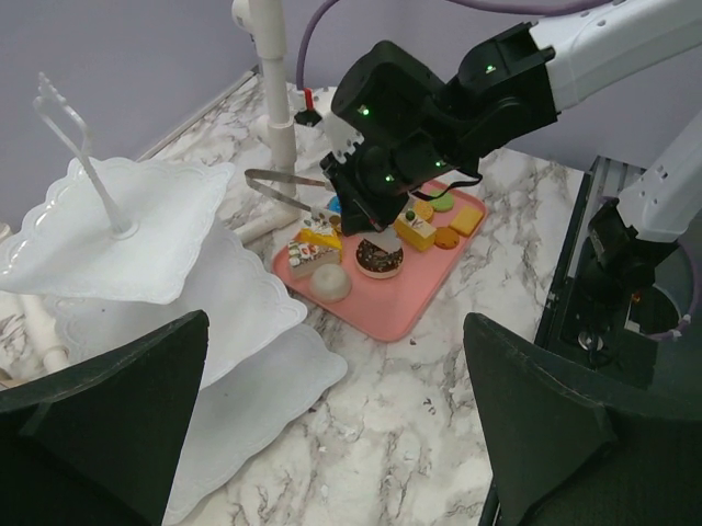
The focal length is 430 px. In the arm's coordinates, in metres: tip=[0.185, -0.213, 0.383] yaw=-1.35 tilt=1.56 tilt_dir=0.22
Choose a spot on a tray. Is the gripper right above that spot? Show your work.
Tray: pixel (384, 307)
Spot straight below the gripper: (348, 517)
Error right in the image ≈ 0.048 m
Error up in the image ≈ 0.249 m
Image right, in the arm's axes = (cos(yaw), sin(yaw)) = (cos(-1.35), sin(-1.35)) = (0.219, -0.976)
Image up, in the arm's axes = (-sin(yaw), cos(yaw)) = (0.976, 0.219)
Move = error right × image right + error up × image up = 0.048 × (0.219, -0.976) + 0.249 × (0.976, 0.219) = (0.254, 0.008) m
Goal = tip + move = (0.185, -0.213) + (0.254, 0.008) = (0.439, -0.205) m
Distance to move = √(0.254² + 0.008²) = 0.254 m
Lined up (within 0.02 m)? 0.254 ≥ 0.02, so no
